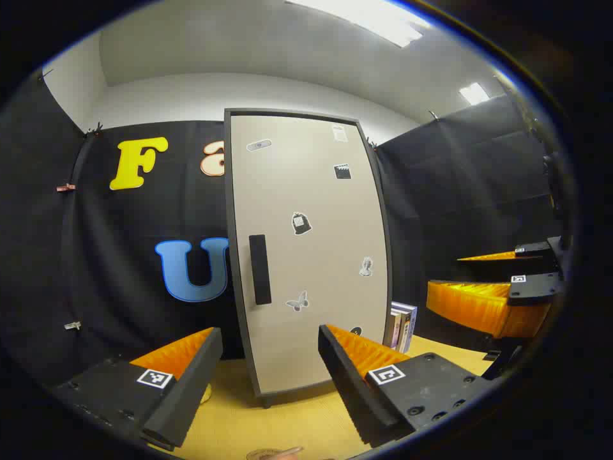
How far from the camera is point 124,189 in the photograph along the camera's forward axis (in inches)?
24.50

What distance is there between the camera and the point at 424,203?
3.906 ft

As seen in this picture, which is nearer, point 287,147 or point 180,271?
point 287,147

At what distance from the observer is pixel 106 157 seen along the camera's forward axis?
1.896 ft

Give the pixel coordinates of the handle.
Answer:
(258, 268)

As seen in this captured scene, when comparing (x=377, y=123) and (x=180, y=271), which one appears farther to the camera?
(x=377, y=123)

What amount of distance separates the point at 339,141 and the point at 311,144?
0.284 ft

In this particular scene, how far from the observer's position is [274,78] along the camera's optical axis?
4.367 feet

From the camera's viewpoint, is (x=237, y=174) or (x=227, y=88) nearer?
(x=237, y=174)

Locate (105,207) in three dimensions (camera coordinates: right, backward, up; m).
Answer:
(-0.874, -0.566, 0.124)

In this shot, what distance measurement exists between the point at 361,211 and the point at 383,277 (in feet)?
0.63

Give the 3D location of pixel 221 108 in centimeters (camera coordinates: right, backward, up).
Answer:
(-49.5, -100.9, 89.3)

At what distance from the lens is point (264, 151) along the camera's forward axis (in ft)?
1.42

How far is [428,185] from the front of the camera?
1.15 metres

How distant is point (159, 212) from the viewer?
0.70 metres

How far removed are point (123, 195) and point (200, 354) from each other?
37.29 inches

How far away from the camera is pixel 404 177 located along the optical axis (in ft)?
4.27

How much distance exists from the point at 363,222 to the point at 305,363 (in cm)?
41.4
